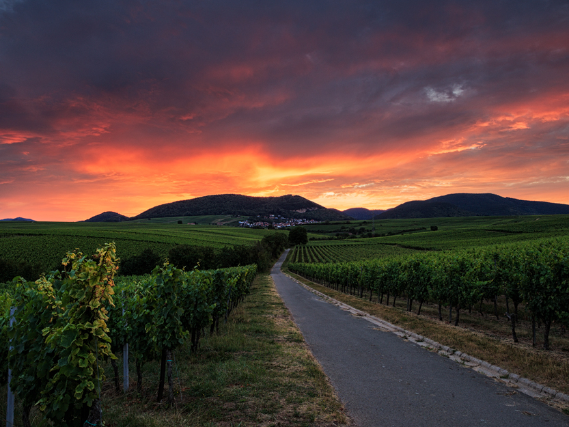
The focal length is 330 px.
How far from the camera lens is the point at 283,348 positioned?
11923mm

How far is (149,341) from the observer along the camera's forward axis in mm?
8479

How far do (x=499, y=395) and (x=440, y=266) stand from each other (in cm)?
1328

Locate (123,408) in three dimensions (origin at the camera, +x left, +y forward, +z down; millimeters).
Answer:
(3606, 7992, 4445)

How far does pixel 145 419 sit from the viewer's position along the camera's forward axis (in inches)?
268

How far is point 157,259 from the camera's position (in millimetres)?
71962

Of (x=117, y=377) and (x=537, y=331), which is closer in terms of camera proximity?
(x=117, y=377)

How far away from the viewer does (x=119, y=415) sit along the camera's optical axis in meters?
7.44

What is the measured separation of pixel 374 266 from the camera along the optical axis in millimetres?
30411

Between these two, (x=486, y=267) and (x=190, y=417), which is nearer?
(x=190, y=417)

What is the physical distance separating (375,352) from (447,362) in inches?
91.6

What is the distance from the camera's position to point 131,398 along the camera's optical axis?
347 inches

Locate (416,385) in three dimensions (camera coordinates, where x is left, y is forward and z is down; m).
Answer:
(-3.30, 8.21, 4.27)

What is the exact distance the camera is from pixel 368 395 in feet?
25.3

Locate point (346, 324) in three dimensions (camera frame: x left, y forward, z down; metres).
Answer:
(-3.16, 16.48, 5.53)

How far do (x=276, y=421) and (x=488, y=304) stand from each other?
21.3 metres

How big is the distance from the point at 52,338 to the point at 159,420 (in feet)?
9.57

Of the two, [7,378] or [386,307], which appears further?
[386,307]

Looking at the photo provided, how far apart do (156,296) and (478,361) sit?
9.34 metres

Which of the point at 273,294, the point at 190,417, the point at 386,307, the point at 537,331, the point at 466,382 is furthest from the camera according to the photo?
the point at 273,294

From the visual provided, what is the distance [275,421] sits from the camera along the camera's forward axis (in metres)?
6.55

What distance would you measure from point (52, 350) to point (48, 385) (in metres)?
0.61

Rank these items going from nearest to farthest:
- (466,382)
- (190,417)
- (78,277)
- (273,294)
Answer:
(78,277)
(190,417)
(466,382)
(273,294)
